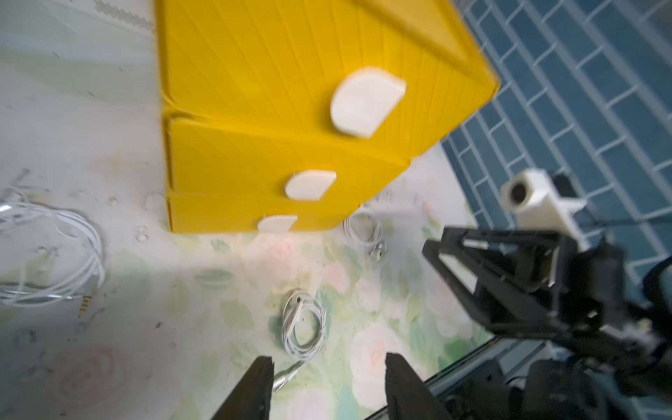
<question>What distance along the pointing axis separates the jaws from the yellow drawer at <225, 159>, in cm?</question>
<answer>Roughly 8.6 centimetres</answer>
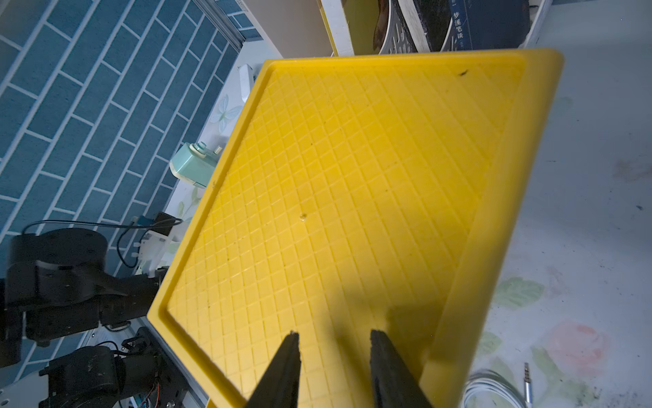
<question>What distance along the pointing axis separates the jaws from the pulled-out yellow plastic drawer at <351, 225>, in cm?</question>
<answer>Roughly 3.9 centimetres</answer>
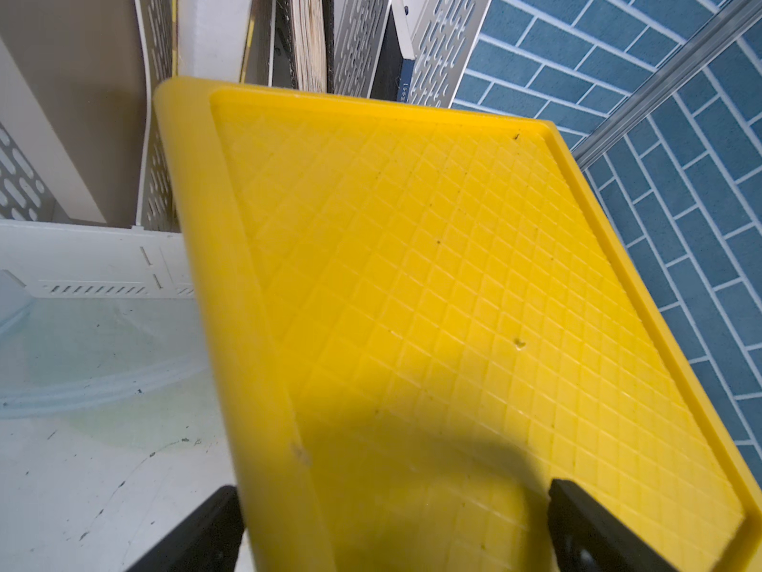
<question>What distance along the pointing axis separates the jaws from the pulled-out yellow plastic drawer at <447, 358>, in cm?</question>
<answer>Roughly 1.9 centimetres</answer>
